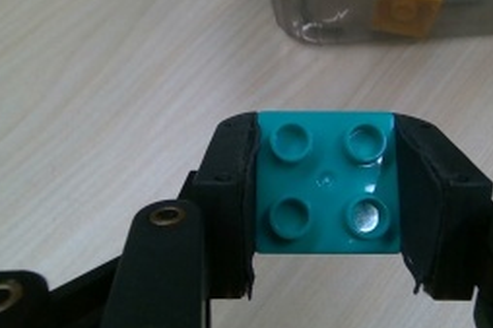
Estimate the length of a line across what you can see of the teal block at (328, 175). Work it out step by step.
True size ≈ 3.2 cm
Edges: (328, 113), (328, 253)
Size in the image = 253 − 113 = 140 px
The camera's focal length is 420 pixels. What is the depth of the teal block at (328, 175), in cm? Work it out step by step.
Depth = focal length × true size / size in the image = 420 × 3.2 / 140 = 9.6 cm
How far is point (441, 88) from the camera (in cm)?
22.6
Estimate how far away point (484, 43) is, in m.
0.237
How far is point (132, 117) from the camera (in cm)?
22.7
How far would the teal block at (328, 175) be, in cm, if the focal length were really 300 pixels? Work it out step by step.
Depth = focal length × true size / size in the image = 300 × 3.2 / 140 = 6.9 cm
